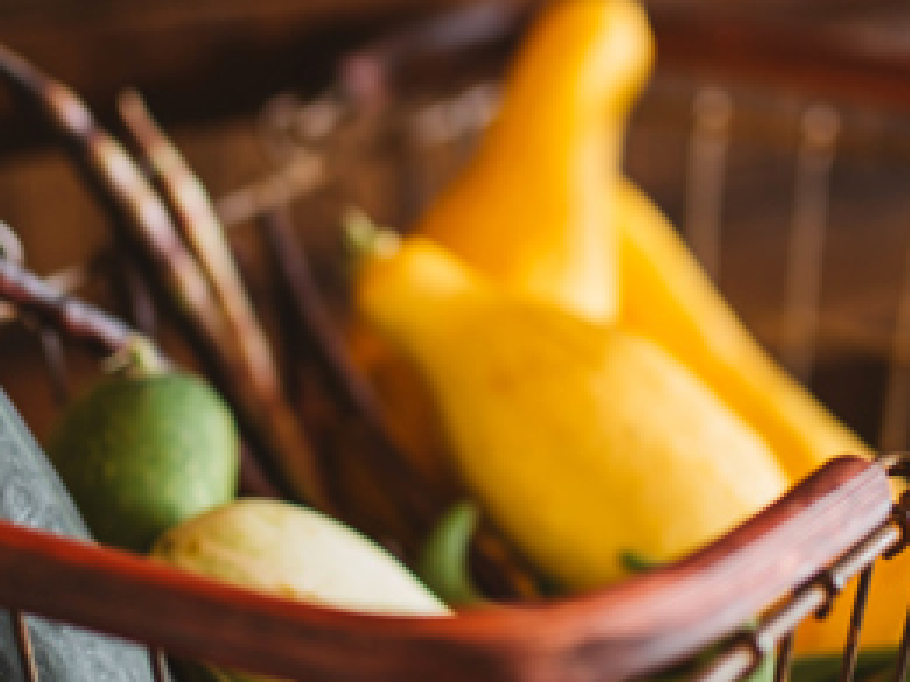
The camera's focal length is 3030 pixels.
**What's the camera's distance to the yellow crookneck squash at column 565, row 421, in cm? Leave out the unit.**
80.8

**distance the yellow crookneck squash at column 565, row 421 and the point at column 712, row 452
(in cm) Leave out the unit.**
4.0

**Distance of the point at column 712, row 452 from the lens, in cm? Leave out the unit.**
80.5

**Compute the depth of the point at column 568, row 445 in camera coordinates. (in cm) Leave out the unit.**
80.7

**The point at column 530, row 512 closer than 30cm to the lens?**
Nope.

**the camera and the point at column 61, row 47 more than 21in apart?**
Yep.

